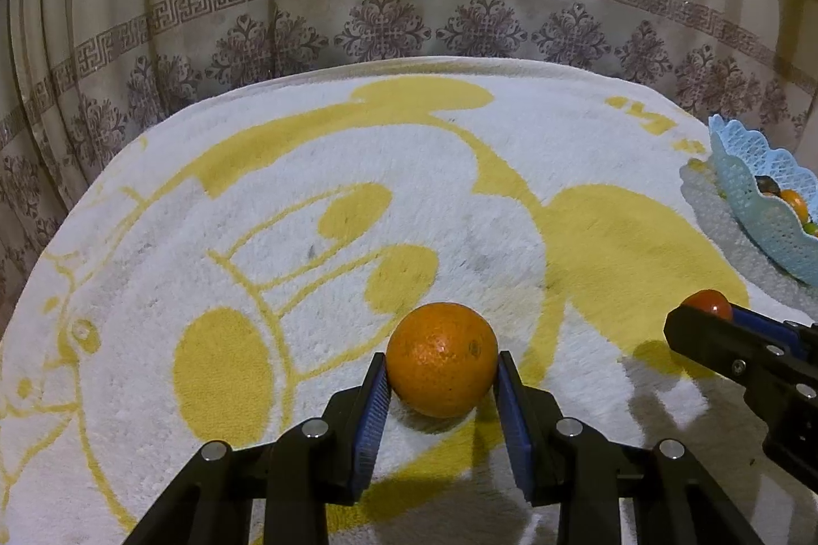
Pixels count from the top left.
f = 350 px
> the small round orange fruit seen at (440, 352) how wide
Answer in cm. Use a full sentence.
In reality, the small round orange fruit seen at (440, 352) is 3.6 centimeters wide.
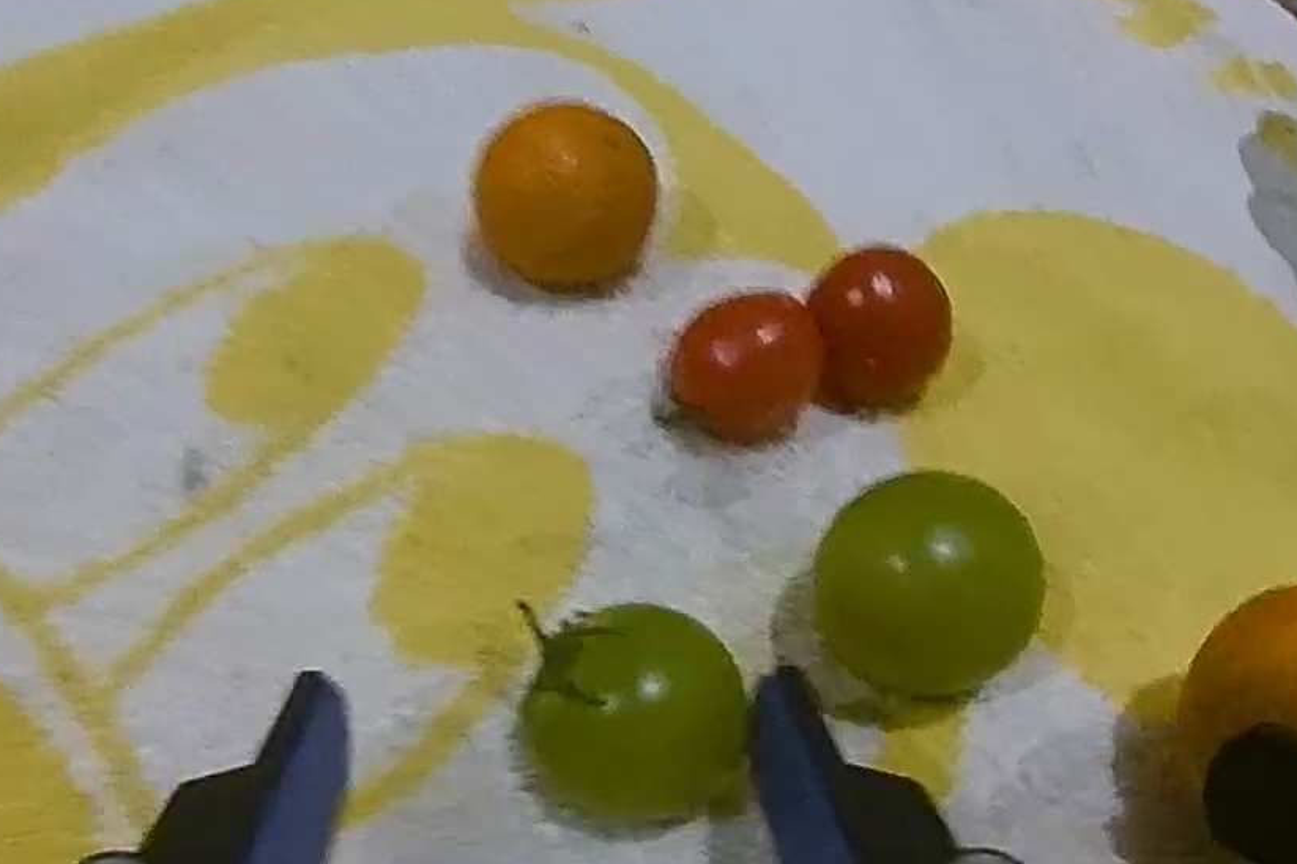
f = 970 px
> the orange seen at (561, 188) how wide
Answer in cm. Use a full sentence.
In reality, the orange seen at (561, 188) is 3.7 centimeters wide.
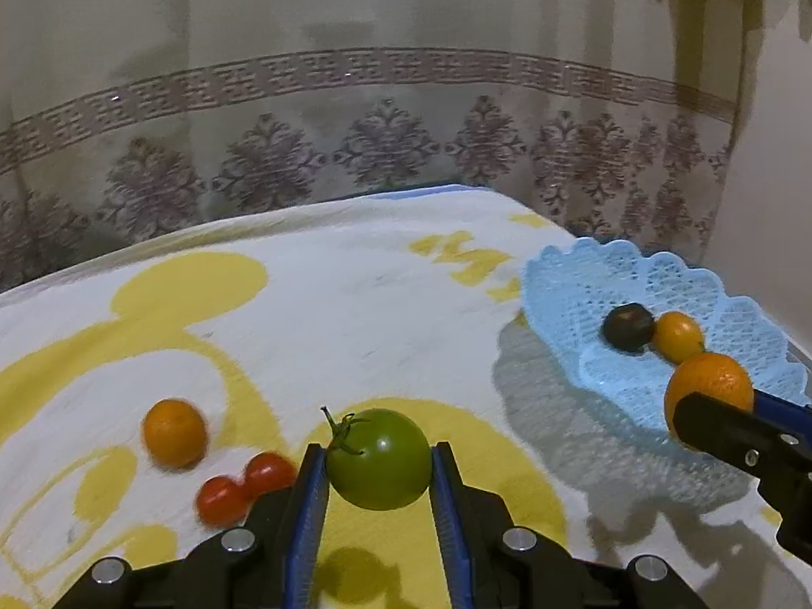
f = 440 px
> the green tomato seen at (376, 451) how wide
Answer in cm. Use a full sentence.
In reality, the green tomato seen at (376, 451) is 2.8 centimeters wide.
